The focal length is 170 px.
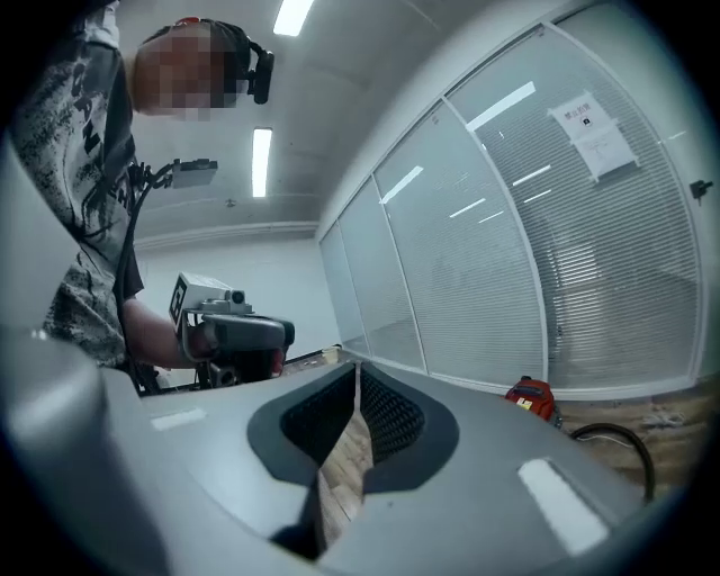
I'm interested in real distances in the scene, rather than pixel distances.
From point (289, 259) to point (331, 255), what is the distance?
99.1 cm

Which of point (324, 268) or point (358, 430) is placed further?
point (324, 268)

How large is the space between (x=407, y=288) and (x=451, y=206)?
2.844ft

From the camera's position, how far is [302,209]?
11.501 feet

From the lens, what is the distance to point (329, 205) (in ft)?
9.637

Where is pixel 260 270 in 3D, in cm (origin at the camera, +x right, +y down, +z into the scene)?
(-204.5, -23.3, 315.5)

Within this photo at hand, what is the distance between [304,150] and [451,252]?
2.759 m

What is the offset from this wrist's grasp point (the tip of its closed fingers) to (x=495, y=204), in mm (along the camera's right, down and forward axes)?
(870, -556, 770)

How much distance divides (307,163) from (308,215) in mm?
1142

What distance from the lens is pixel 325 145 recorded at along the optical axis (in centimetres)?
232.7

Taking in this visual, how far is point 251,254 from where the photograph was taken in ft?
10.250

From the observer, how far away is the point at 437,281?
54.42 inches

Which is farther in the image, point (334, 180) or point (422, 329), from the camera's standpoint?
point (334, 180)

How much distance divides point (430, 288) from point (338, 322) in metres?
2.439

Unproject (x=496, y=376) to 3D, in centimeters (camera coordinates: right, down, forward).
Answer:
(103.8, 72.6, 100.9)

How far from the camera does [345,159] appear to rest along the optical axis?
7.289 feet

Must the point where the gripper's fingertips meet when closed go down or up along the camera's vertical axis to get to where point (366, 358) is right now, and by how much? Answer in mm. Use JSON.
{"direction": "down", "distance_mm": 1212}

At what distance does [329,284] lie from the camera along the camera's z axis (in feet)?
11.595

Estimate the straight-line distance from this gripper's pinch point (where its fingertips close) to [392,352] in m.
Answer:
2.174

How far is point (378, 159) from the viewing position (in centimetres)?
168.0

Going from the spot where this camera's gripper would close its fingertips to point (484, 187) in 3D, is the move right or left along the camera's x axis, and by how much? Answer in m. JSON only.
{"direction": "right", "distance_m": 0.828}

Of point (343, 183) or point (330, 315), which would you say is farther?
point (330, 315)

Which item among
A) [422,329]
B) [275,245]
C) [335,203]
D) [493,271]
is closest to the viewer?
[493,271]

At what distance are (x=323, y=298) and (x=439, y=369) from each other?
106.09 inches

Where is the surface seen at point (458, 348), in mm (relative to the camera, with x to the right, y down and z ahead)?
(823, 563, 1286)

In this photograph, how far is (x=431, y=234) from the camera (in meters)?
1.350

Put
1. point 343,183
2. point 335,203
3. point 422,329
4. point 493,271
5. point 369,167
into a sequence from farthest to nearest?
point 335,203 > point 343,183 > point 369,167 > point 422,329 > point 493,271
